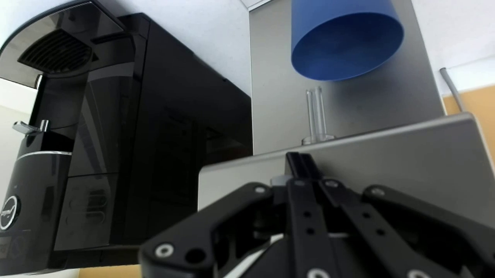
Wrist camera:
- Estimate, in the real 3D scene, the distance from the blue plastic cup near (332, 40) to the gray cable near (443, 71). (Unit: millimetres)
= 425
